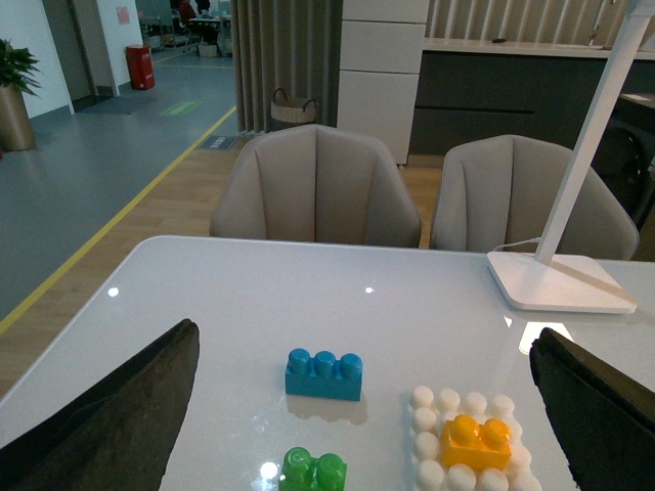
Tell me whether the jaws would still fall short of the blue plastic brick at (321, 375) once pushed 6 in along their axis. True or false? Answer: true
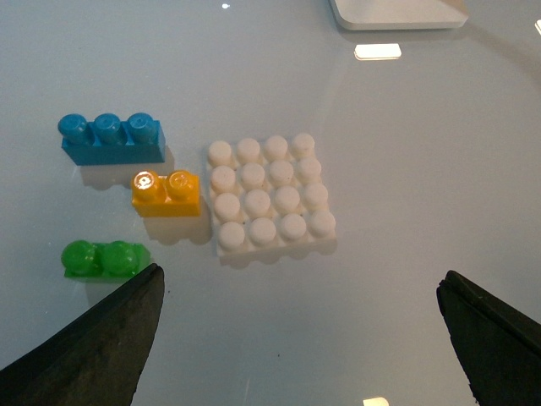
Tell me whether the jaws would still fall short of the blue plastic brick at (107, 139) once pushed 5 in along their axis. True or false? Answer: true
